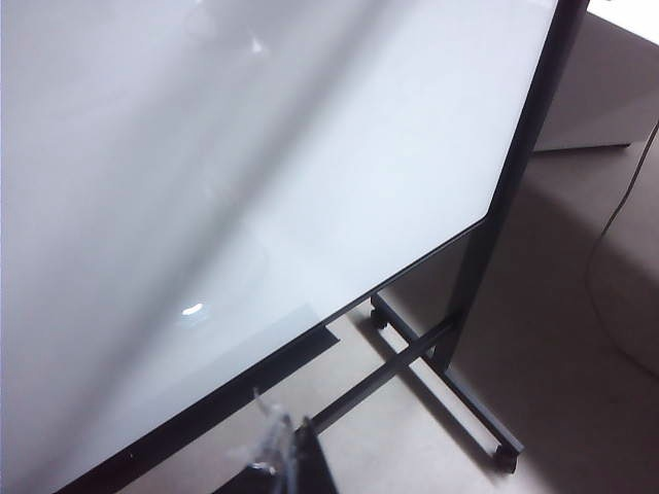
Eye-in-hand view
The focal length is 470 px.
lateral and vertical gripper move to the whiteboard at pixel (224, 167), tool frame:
3.1 in left, 1.4 in down
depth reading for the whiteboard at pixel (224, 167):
13.7 in
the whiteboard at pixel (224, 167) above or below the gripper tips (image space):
above
